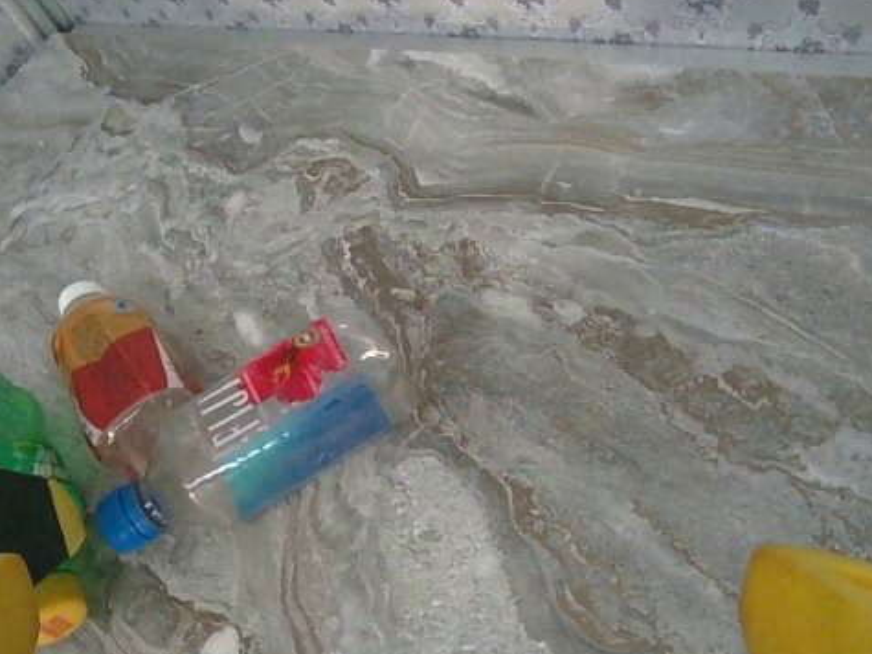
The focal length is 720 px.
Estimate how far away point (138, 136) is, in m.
0.581
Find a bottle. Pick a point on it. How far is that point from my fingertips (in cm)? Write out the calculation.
Where the fingertips would meet: at (390, 586), depth ≈ 9.3 cm
Bottle: at (320, 395), depth ≈ 32.6 cm
Forward = object depth - fingertip depth = 32.6 - 9.3 = 23.3 cm
Right of the fingertips ≈ -2.9 cm
Down from the fingertips ≈ 0.1 cm
Distance = √(forward² + right² + down²) = √(23.3² + (-2.9)² + 0.1²) = 23.5 cm
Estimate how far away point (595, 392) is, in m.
0.342
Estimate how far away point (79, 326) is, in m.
0.391
